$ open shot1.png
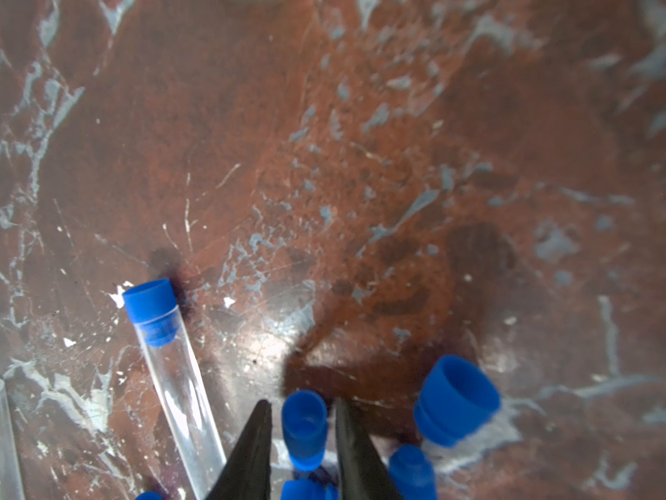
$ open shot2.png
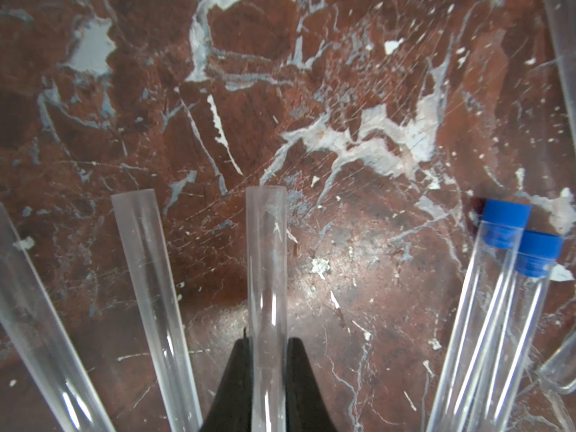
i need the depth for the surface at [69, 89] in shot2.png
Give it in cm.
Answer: approx. 8.6 centimetres
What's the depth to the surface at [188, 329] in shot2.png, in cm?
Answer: approx. 11.2 centimetres
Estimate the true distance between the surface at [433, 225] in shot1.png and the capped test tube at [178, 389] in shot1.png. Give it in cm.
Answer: approx. 10.8 centimetres
